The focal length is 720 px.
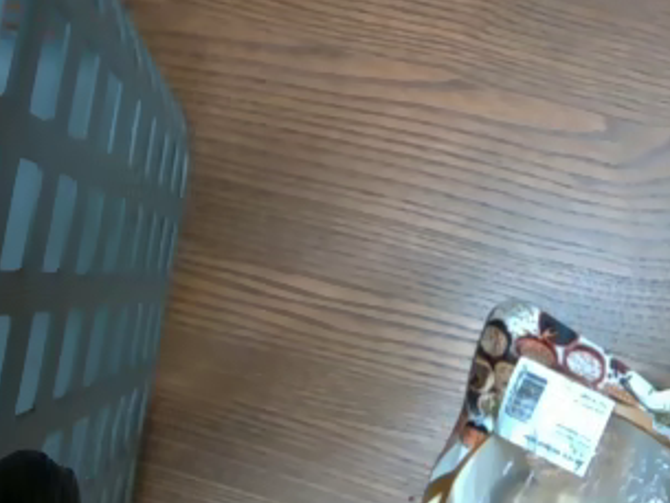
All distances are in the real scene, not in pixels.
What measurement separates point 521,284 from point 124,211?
0.206 meters

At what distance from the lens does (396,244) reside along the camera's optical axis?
37.4 centimetres

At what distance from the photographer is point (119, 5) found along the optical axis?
22.1cm

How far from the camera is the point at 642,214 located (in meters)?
0.363

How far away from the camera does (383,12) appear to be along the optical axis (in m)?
0.384

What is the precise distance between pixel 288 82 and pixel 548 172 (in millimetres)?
146

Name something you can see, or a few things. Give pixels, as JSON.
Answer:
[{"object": "white barcode label", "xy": [556, 405]}]

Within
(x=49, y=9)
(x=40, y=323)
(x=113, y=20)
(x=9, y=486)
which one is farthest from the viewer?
(x=113, y=20)

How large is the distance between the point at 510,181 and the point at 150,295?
0.188 metres

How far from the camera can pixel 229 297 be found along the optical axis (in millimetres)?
380

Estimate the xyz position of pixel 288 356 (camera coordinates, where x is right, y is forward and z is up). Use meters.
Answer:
(-0.023, 0.375, -0.054)

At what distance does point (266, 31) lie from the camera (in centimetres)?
38.9

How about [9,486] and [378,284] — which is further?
[378,284]

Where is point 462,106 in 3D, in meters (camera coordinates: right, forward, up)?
(0.069, 0.376, 0.078)

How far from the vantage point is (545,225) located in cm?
36.8

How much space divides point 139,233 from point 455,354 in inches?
6.75

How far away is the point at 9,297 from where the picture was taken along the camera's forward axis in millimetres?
166

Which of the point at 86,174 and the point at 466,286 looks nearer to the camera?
the point at 86,174
